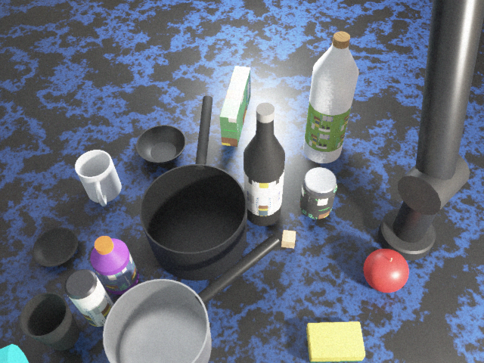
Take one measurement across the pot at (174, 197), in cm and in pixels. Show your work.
Physical span ~ 19.2 cm
Opposite edges: (139, 210), (234, 178)
Span in pixels = sqrt((234 - 139)**2 + (210 - 178)**2) = 100 px
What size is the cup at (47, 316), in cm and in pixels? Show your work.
Physical span ~ 10.5 cm
Opposite edges: (25, 305), (78, 332)
Span in pixels = sqrt((78 - 25)**2 + (332 - 305)**2) = 59 px
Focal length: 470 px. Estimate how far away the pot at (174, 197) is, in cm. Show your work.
Depth = focal length * physical span / span in pixels = 470 * 19.2 / 100 = 90.2 cm
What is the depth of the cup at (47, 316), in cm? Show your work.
Depth = focal length * physical span / span in pixels = 470 * 10.5 / 59 = 83.6 cm
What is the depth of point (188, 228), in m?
0.974
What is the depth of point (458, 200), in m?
1.006
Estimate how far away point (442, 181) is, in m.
0.754
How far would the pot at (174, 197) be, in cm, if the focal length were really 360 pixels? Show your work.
Depth = focal length * physical span / span in pixels = 360 * 19.2 / 100 = 69.1 cm
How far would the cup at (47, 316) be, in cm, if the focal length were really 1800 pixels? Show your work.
Depth = focal length * physical span / span in pixels = 1800 * 10.5 / 59 = 320.3 cm
